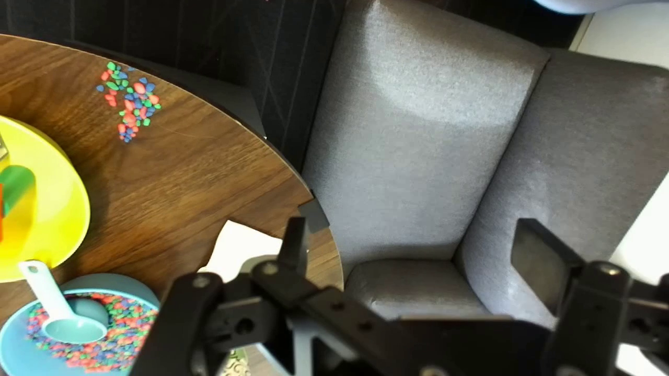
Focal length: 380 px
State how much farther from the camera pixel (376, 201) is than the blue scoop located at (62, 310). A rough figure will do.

0.93 meters

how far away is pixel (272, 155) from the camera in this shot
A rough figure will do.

0.45 meters

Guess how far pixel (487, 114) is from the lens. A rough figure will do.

1.25 meters

